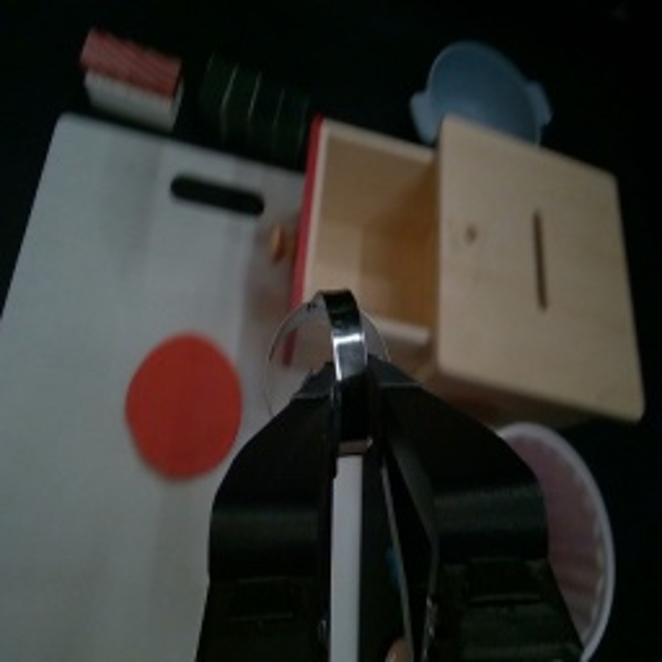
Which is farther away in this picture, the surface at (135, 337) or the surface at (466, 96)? surface at (466, 96)
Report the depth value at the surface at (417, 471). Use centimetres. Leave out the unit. 8.2
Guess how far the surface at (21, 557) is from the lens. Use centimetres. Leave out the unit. 26.5
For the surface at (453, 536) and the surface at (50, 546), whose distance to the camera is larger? surface at (50, 546)
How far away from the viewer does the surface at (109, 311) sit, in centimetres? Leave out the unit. 32.3
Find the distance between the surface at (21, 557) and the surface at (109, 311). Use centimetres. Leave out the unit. 13.9
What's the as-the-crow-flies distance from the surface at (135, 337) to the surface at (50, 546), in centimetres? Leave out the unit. 12.2
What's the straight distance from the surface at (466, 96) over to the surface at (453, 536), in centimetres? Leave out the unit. 47.9
